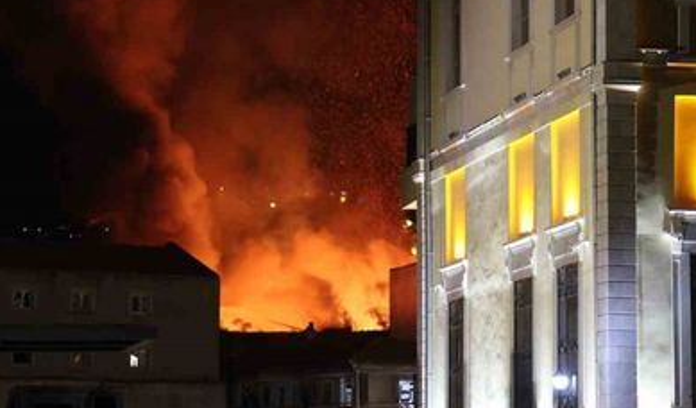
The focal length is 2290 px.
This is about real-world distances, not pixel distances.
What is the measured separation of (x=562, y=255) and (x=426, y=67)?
31.2ft

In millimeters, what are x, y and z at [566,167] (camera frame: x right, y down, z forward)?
(3287, -552, 34588)

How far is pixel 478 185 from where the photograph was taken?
39635mm

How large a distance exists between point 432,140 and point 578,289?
9.61 m

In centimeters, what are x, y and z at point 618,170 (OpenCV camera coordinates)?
(383, -47, 3256)

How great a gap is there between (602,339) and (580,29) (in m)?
4.69

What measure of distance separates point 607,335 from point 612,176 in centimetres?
225

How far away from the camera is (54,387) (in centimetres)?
4142

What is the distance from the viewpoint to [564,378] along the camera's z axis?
32.6m

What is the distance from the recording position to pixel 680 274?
107ft

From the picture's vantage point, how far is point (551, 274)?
35056 millimetres

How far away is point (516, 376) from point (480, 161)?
4159 millimetres

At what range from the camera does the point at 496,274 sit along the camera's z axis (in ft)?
126

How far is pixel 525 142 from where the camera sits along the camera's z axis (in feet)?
121

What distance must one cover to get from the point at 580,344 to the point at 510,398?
448cm

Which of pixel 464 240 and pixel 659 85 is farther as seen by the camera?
pixel 464 240

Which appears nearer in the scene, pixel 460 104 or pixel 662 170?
pixel 662 170

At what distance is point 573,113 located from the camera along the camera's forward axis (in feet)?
112

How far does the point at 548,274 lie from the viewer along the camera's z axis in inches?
1388

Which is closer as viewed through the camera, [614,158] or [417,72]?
[614,158]

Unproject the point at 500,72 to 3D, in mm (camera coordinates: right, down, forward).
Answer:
(2543, -2199, 38387)
